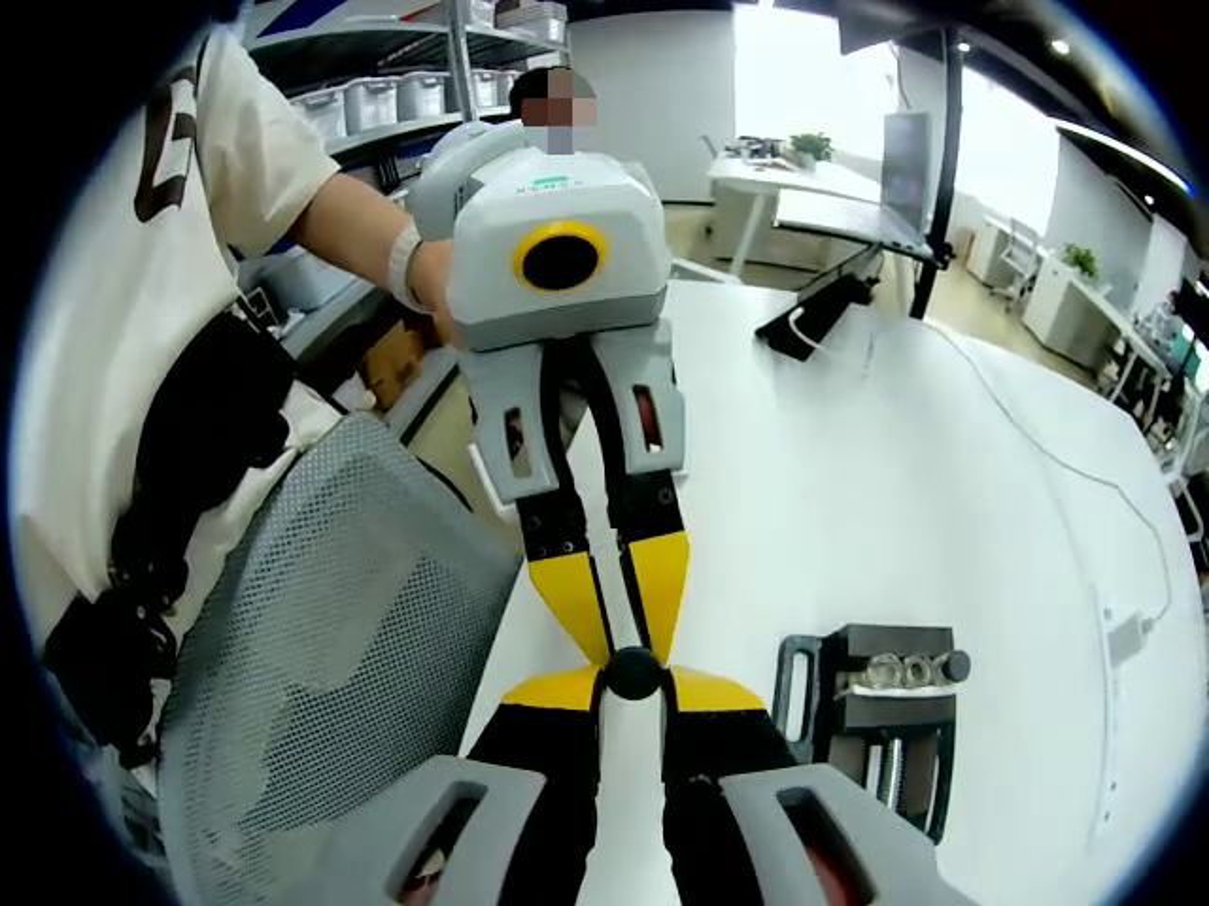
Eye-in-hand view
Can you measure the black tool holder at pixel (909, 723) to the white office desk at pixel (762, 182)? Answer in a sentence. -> Going straight from the black tool holder at pixel (909, 723) to the white office desk at pixel (762, 182) covers 203.7 cm.
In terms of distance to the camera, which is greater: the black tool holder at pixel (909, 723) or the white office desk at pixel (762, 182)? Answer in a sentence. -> Of the two, the black tool holder at pixel (909, 723) and the white office desk at pixel (762, 182), the farther is the white office desk.
